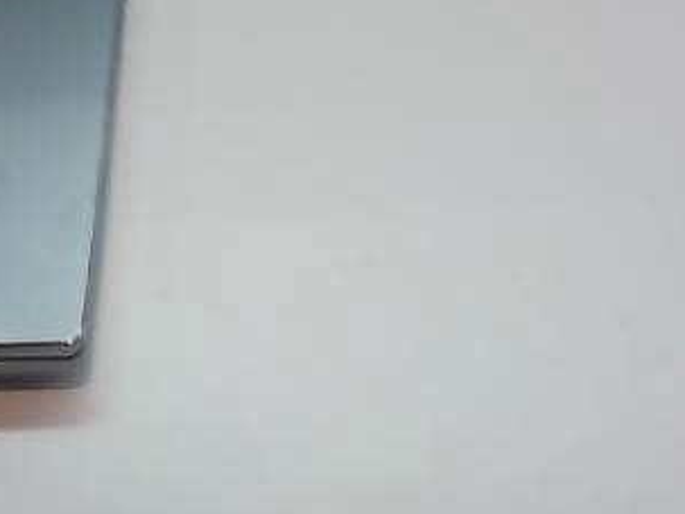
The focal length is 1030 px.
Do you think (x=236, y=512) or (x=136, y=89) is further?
(x=136, y=89)

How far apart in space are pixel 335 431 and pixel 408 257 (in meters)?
0.063

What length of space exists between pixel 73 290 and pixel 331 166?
0.327 feet

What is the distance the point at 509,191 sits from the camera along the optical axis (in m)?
0.321

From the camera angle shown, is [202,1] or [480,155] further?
[202,1]

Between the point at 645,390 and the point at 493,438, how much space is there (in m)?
0.044

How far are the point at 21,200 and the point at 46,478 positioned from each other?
0.076 meters

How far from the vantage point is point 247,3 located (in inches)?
14.79

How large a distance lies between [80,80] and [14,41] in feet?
0.098

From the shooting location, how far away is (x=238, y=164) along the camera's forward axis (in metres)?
0.319

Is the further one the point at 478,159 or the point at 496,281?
the point at 478,159

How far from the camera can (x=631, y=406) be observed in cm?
27.2

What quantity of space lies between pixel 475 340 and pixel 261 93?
0.382 feet

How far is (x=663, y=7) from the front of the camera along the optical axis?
1.290 ft

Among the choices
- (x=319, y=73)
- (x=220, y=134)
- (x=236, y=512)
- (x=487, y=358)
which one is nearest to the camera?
(x=236, y=512)

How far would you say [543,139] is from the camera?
338 millimetres

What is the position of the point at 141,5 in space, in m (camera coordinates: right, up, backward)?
(-0.074, 0.092, -0.369)

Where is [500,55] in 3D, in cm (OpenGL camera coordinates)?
(5.6, 7.1, -36.6)

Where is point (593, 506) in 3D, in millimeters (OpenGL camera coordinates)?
(58, -58, -252)

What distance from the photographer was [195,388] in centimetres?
26.3

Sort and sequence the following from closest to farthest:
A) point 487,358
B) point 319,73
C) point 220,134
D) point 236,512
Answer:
point 236,512 → point 487,358 → point 220,134 → point 319,73

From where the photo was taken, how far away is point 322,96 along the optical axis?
344 mm

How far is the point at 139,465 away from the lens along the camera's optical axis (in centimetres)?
24.7
